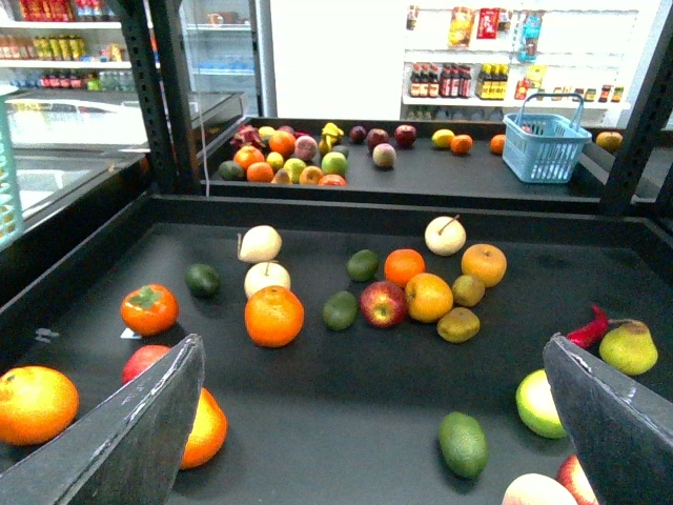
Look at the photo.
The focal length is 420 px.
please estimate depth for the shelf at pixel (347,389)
62.8 centimeters
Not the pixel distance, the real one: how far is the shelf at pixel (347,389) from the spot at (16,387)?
42.8 centimeters
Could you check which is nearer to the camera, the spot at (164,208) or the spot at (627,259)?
the spot at (627,259)
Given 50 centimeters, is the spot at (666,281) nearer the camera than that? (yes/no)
no
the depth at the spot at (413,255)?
83.7 centimeters
